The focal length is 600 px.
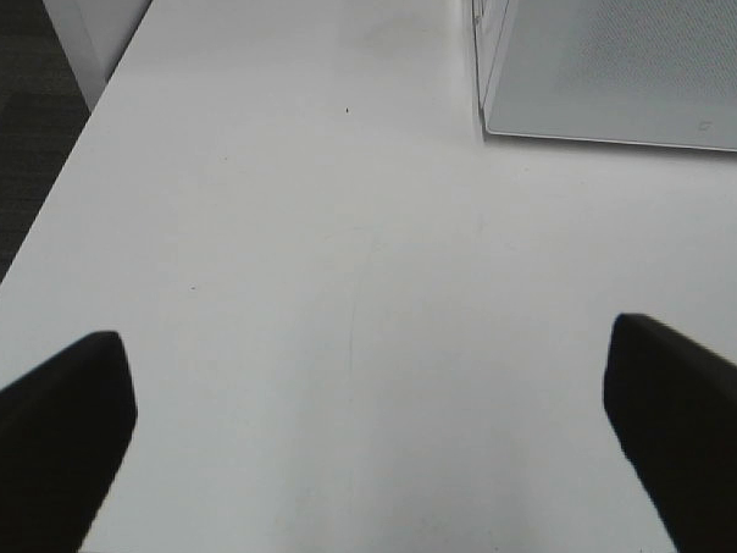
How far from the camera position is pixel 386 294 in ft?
1.42

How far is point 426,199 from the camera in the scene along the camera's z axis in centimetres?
49.0

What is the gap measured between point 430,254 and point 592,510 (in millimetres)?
201

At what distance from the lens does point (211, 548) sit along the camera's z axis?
0.34m

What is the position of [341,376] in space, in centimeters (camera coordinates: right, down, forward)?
(-1.8, 6.5, 39.6)

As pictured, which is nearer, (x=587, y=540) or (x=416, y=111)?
(x=587, y=540)

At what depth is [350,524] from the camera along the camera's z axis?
0.34 metres

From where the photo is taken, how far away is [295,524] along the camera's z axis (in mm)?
343

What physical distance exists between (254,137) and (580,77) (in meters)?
0.27

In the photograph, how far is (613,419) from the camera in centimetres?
12.3

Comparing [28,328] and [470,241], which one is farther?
[470,241]

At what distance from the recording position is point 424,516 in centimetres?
34.7

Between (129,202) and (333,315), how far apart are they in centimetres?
19.4

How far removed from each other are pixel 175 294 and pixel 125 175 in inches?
5.24

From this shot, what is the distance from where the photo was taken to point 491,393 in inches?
15.42

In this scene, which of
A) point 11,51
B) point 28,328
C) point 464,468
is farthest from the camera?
point 11,51

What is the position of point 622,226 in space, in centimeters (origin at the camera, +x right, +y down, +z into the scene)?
(20.2, -4.0, 47.8)

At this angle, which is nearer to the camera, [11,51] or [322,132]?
[322,132]

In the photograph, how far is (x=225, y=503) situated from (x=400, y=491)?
0.10 meters

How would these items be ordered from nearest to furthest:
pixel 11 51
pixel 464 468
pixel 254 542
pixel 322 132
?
pixel 254 542, pixel 464 468, pixel 322 132, pixel 11 51

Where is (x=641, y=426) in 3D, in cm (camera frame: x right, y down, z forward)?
(5.0, 2.7, 11.2)

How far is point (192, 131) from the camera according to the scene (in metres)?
0.53

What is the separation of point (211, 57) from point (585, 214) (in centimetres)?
38.5
